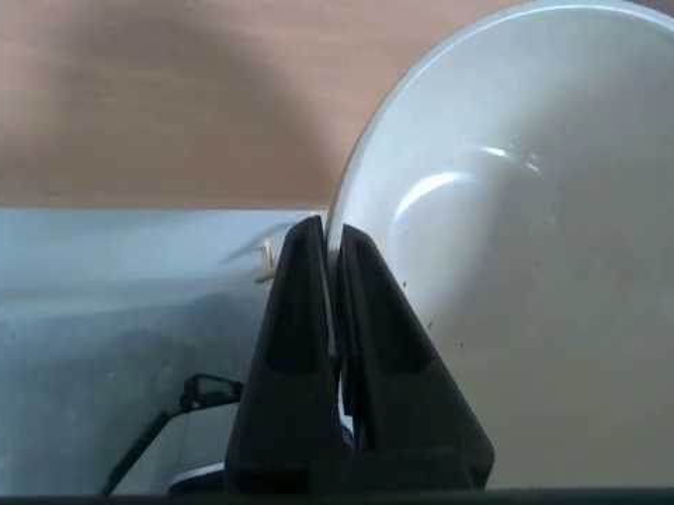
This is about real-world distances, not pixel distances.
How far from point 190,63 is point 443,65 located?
11.9 cm

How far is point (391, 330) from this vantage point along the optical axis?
3.43 inches

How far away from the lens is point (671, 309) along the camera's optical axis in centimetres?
16.1

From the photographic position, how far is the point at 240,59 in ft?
0.683

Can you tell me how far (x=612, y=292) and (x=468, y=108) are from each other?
84 mm

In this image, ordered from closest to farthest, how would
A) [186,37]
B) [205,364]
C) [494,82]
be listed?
[494,82] → [186,37] → [205,364]

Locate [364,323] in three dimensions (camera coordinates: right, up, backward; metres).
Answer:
(0.005, -0.014, -0.088)

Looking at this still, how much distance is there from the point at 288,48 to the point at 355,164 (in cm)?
14.1

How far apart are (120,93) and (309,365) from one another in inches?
5.80

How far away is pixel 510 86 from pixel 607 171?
4.9cm

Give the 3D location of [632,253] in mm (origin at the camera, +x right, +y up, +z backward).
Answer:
(101, 0, -166)

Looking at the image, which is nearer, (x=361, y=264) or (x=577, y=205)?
(x=361, y=264)

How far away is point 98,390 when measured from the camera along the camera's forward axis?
0.818m

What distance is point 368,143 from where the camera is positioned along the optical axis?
0.370 ft

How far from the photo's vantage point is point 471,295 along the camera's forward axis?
0.171 m

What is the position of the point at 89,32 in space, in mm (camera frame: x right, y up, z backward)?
(-97, 86, -171)

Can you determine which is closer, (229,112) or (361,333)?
(361,333)

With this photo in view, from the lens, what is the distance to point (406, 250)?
16.1 centimetres

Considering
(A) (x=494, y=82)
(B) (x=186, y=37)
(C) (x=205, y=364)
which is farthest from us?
(C) (x=205, y=364)

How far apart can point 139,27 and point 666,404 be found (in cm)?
23.6

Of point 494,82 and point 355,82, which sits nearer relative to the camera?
point 494,82

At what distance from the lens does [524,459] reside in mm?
150

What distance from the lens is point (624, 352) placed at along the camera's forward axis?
0.537ft
